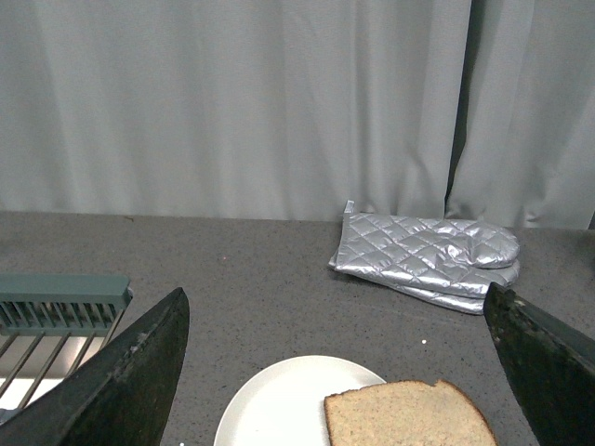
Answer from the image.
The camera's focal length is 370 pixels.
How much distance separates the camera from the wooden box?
Not in view

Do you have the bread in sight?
Yes

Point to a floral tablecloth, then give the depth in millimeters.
Floral tablecloth not found

